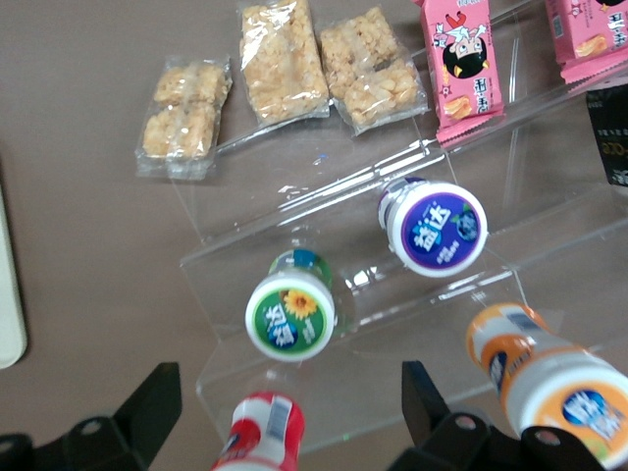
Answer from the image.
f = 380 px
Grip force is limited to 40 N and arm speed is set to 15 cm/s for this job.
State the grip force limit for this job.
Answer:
The grip force limit is 40 N.
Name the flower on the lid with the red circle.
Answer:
The circle is green; it's a sunflower.
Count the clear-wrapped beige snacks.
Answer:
Three snacks.
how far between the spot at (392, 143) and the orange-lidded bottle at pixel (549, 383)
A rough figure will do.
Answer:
0.26 m.
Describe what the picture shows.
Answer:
A clear tiered stand holds wrapped snacks, pink packets and small colourful bottles, with black gripper fingers at the bottom edge.
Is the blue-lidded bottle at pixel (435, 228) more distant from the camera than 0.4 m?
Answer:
No.
